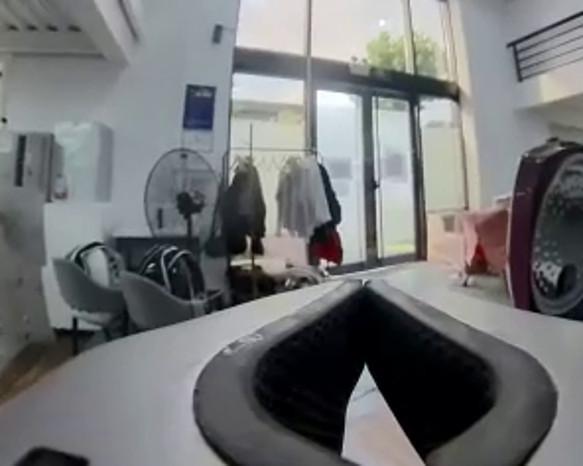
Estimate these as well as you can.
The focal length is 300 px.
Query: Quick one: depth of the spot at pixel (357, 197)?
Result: Somewhere near 3.67 m.
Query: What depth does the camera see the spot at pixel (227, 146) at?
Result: Around 2.92 m.
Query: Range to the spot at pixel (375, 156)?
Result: Depth: 3.65 m.
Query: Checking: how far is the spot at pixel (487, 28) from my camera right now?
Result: I'd say 3.57 m.
